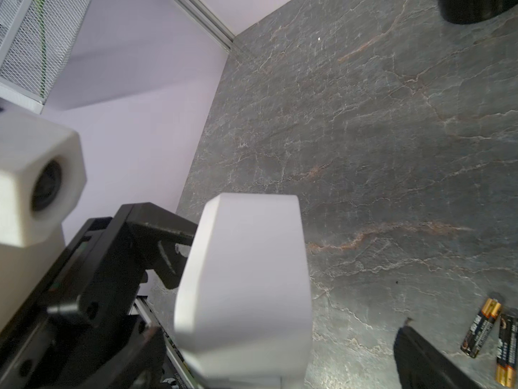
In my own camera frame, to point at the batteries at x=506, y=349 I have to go down.
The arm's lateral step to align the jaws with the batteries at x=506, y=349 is 16 cm right.
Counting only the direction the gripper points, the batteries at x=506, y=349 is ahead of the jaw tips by 5 cm.
